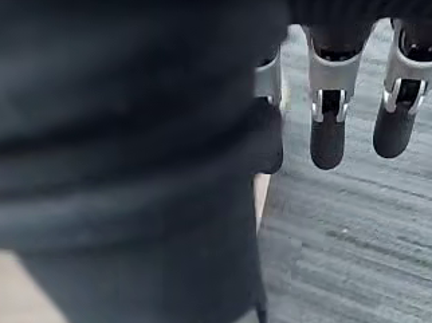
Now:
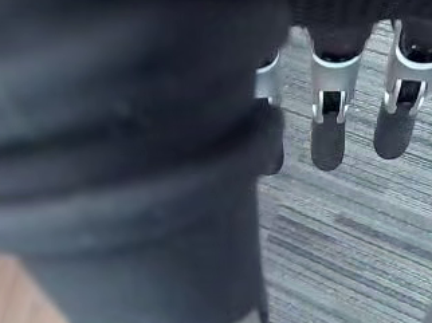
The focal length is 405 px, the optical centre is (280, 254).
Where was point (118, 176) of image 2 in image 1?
on the gripper
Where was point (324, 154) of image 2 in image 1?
on the gripper
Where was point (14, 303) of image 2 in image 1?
out of view
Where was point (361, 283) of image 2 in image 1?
out of view
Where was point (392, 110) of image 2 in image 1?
on the gripper
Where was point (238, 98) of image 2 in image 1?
on the gripper
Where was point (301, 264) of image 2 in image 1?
out of view
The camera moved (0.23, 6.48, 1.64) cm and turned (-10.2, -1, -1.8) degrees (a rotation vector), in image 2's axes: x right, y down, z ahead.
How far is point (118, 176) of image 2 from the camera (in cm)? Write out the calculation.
In image 1: it moves with the camera, so can't triangulate
Estimated depth ≈ 4.4 cm
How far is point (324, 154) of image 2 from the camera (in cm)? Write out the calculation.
In image 1: it moves with the camera, so can't triangulate
Estimated depth ≈ 19.8 cm
